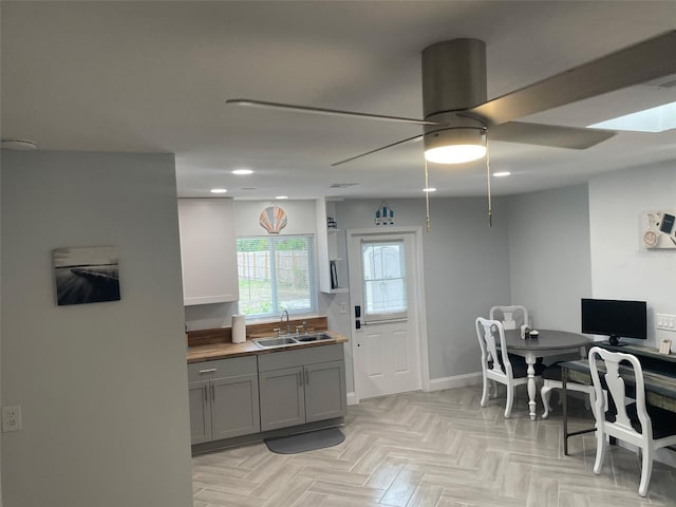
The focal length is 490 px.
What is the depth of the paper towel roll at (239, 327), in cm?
513.7
